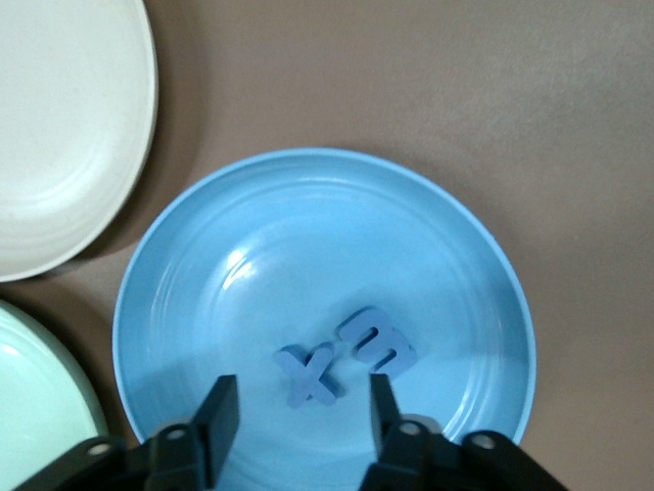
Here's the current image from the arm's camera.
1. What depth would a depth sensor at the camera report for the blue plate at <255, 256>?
19.5 cm
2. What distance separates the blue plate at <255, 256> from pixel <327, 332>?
5.2 cm
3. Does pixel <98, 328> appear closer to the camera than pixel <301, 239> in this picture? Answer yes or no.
No
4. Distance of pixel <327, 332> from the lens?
19.6 cm
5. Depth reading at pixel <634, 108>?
17.6 cm
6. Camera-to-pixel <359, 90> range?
18.9 cm
